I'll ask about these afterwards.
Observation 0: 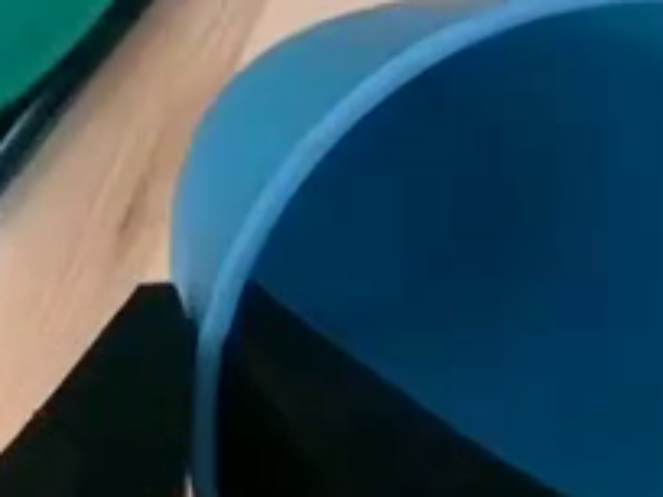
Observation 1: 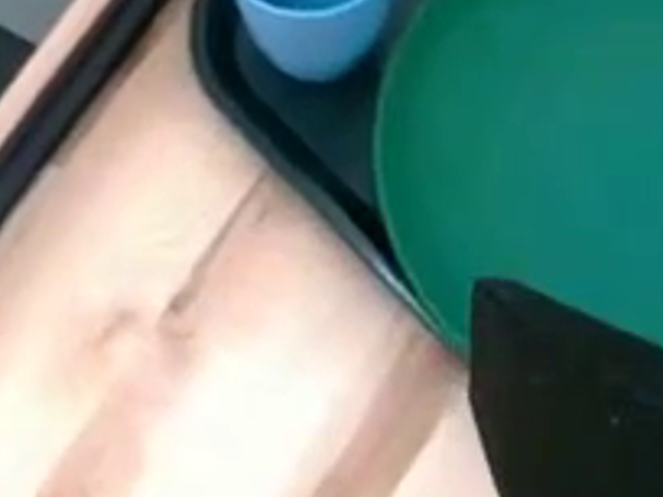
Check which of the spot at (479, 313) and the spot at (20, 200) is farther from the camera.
The spot at (20, 200).
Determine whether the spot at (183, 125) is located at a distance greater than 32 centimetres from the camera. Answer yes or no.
Yes.
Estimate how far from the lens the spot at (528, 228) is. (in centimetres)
51.1 centimetres.
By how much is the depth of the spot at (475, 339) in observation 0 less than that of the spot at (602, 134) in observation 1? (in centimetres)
34.3 centimetres.
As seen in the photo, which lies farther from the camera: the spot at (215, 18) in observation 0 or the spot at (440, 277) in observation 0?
The spot at (215, 18) in observation 0.
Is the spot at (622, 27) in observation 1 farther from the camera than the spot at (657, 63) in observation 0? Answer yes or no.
Yes.
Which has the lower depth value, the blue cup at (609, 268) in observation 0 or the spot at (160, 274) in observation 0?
The blue cup at (609, 268) in observation 0.
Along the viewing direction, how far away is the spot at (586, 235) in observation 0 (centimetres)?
16.9 centimetres.
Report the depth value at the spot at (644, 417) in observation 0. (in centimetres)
15.2 centimetres.
